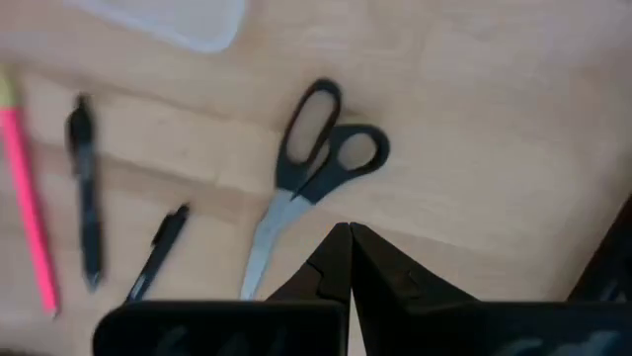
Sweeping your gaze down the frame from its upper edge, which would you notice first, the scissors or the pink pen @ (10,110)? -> The pink pen.
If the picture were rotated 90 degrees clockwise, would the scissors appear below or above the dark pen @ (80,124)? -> Below.
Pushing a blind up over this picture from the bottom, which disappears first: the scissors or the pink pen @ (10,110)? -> The scissors.
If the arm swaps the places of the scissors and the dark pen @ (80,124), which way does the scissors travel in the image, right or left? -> Left.
